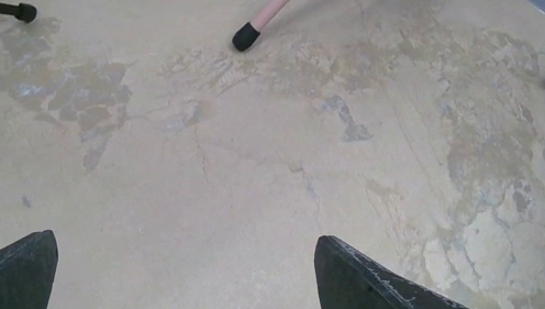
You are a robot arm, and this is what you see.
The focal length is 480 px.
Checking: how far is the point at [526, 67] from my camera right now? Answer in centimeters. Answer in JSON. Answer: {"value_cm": 58.5}
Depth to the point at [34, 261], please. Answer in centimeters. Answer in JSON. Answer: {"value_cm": 12.0}
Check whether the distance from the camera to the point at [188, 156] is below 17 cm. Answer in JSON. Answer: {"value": false}
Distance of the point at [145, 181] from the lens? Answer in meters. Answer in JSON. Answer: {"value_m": 0.383}
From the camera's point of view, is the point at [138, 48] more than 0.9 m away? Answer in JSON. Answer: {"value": false}
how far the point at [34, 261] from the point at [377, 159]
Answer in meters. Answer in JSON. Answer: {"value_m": 0.377}
